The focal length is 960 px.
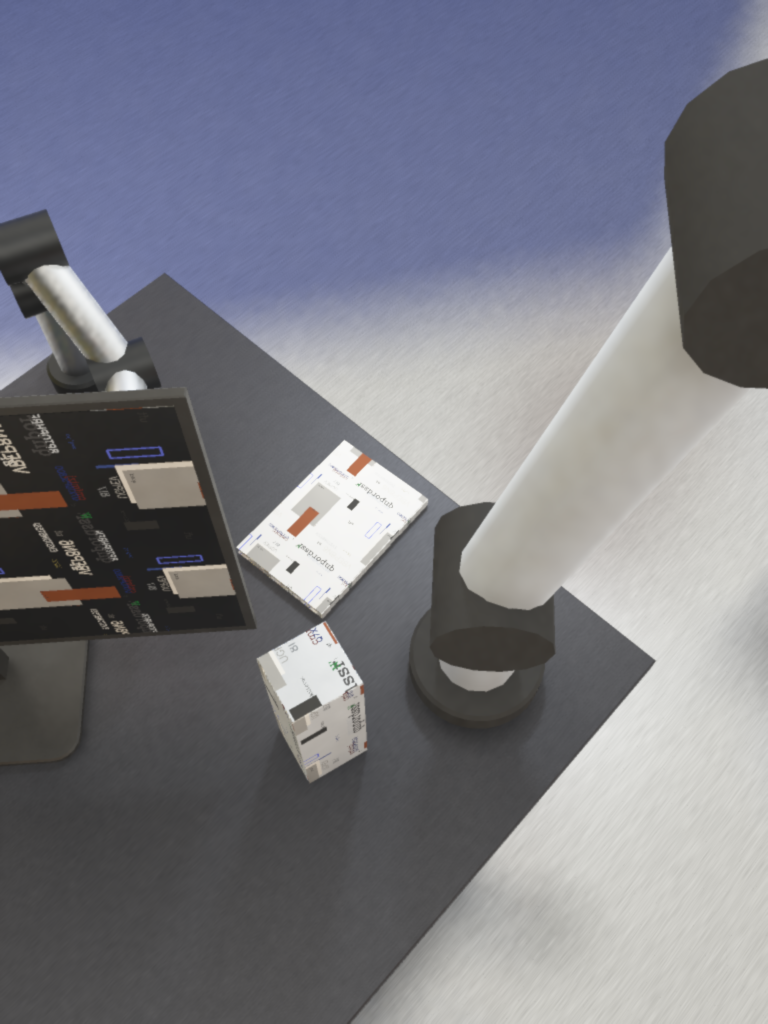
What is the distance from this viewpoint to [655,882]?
173.4cm

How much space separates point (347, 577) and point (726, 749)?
1112mm

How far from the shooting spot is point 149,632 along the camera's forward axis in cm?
91.4

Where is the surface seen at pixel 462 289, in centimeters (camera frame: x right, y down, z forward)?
(19.7, -55.8, 241.5)

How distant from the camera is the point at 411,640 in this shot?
1020mm

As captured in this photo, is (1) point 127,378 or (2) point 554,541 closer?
(2) point 554,541

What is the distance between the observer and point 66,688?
1.017 meters

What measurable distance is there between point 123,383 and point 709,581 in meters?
1.402

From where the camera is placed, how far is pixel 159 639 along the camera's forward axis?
1.055 metres

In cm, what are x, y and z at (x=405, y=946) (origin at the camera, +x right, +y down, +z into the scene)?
(2.0, 40.9, 90.5)

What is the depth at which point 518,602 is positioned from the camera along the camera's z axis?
0.790 meters

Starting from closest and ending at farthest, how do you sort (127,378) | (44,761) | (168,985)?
(168,985)
(44,761)
(127,378)

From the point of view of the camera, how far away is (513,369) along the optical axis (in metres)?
2.293

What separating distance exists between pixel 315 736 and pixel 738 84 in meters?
0.614

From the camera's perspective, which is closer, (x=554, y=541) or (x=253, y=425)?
(x=554, y=541)

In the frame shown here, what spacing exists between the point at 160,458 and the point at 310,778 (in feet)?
1.451

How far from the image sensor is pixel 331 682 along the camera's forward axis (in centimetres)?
81.3
